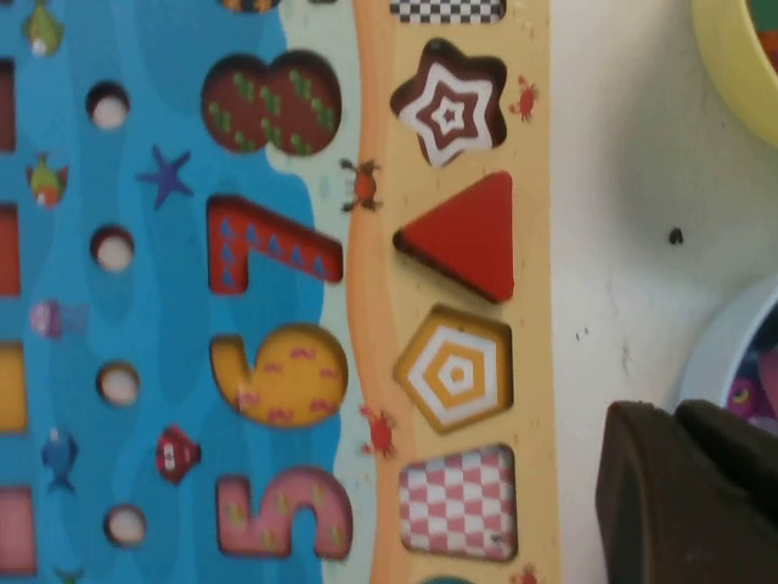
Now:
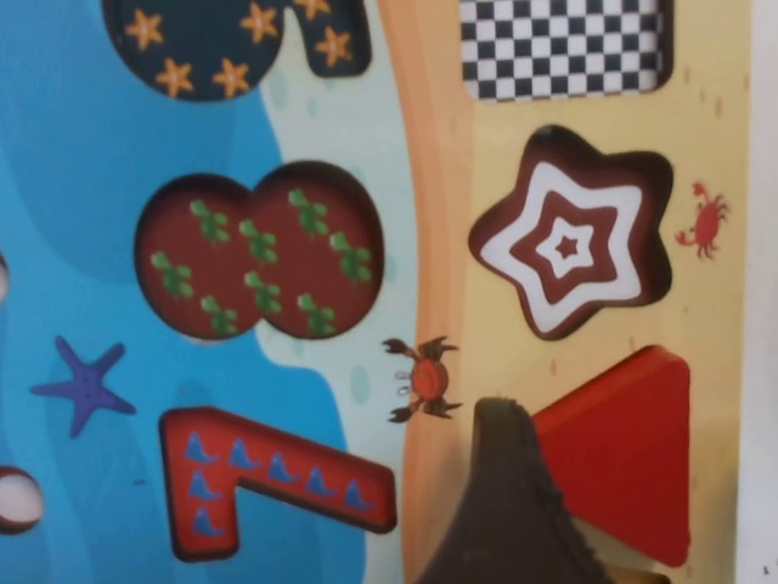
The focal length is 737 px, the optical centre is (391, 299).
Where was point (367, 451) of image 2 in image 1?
[327, 229]
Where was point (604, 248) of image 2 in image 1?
[471, 118]
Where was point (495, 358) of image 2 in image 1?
[404, 176]
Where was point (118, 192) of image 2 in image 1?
[193, 65]
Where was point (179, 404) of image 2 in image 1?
[219, 191]
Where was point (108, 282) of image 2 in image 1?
[184, 117]
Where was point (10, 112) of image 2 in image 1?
[138, 18]
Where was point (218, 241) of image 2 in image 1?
[247, 99]
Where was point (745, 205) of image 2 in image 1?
[552, 94]
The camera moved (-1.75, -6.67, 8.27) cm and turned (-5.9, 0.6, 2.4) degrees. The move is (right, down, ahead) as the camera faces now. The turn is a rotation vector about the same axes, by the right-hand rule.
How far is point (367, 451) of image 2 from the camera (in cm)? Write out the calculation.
Same point in image 1: (327, 229)
Lens distortion: small
With the camera's turn undone = (327, 229) rotated by (5.9, -0.6, -2.4) degrees = (314, 154)
Parallax in y = 154 - 451 = -297 px
Pixels from centre = 154 - 299 = -145 px
Depth = (focal length × move down - pixels from centre × move ahead) / parallax = (737 × (-6.67) - (-145) × 8.27) / (-297) = (-4915.79 - (-1199.15)) / (-297) = -3716.64 / (-297) = 12.5 cm
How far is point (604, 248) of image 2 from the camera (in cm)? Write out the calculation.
Same point in image 1: (471, 118)
Lens distortion: small
With the camera's turn undone = (471, 118) rotated by (5.9, -0.6, -2.4) degrees = (456, 32)
Parallax in y = 32 - 248 = -216 px
Pixels from centre = 32 - 299 = -267 px
Depth = (focal length × move down - pixels from centre × move ahead) / parallax = (737 × (-6.67) - (-267) × 8.27) / (-216) = (-4915.79 - (-2208.09)) / (-216) = -2707.7 / (-216) = 12.5 cm
